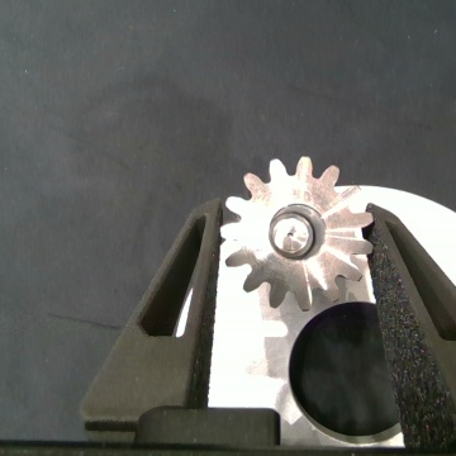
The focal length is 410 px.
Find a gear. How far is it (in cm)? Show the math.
Pixel: (297, 232)
Edges: (222, 230), (361, 235)
Apparent span = √((361 − 222)² + (235 − 230)²) = 139 px
True span ≈ 3.6 cm
Depth = focal length × true span / apparent span = 410 × 3.6 / 139 = 10.6 cm
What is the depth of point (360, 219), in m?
0.11
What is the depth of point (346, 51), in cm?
17.2
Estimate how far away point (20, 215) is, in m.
0.17
